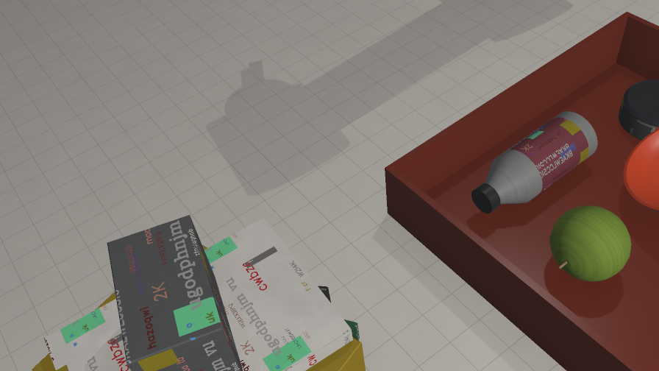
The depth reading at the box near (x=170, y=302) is 413 mm.
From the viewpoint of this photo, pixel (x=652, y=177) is 716 mm away.
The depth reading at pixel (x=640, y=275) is 655 mm.
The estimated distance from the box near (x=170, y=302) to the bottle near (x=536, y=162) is 438 mm.
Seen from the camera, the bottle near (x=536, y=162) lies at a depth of 696 mm.
